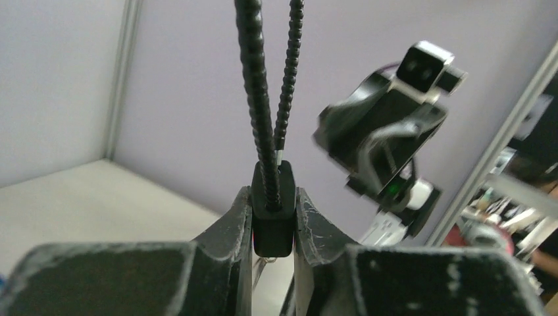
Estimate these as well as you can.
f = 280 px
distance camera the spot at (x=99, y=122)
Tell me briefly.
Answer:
About 88.7 centimetres from the camera.
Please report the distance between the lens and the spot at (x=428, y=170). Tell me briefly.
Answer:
Depth: 74.5 centimetres.
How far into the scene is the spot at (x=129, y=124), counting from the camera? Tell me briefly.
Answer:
About 93.2 centimetres from the camera.
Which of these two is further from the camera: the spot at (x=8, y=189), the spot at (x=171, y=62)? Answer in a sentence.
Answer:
It would be the spot at (x=171, y=62).
